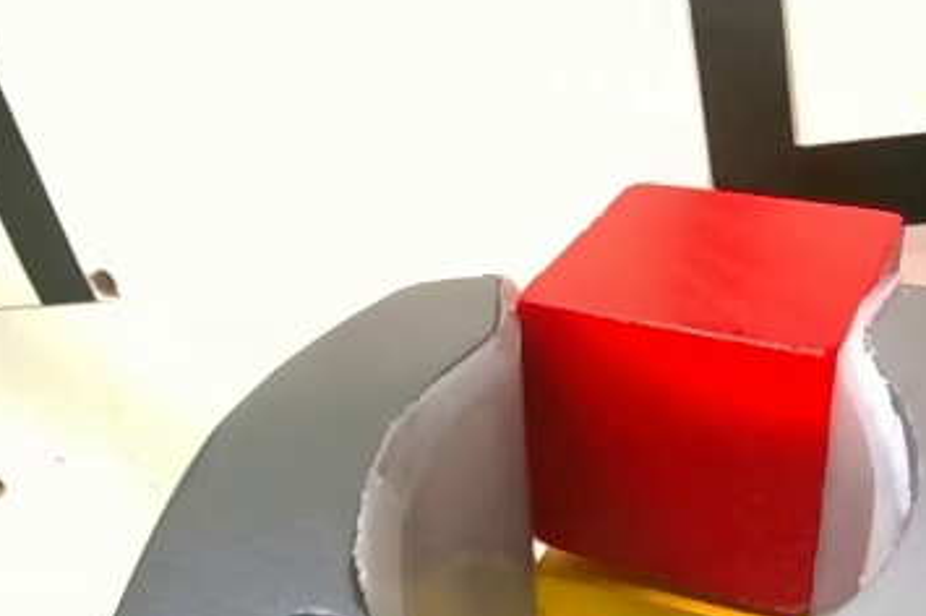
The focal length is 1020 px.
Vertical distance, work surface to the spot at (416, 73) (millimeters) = 0
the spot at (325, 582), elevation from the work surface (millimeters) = 151
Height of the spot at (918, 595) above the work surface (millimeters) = 146
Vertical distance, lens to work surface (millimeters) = 202
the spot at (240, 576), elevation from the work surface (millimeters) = 152
